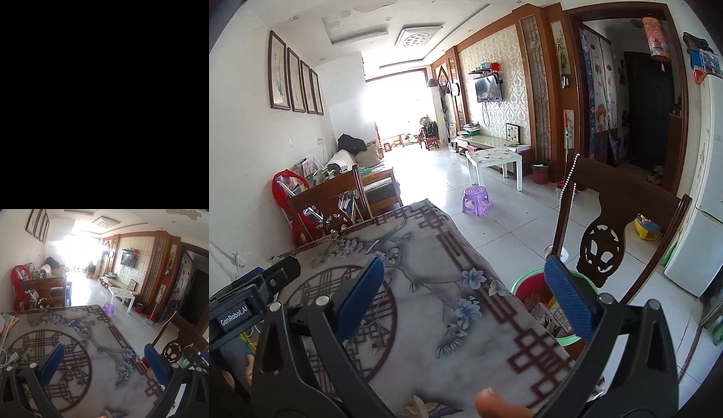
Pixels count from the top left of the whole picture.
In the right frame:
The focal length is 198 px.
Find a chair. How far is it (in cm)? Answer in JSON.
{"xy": [610, 231], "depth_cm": 45.9}
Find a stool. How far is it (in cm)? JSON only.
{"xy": [476, 200], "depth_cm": 200.4}
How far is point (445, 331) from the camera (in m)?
0.327
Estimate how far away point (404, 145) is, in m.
5.208
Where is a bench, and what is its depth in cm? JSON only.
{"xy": [434, 289], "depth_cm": 42.7}
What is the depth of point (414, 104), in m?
4.799
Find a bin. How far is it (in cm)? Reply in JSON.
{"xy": [534, 299], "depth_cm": 52.0}
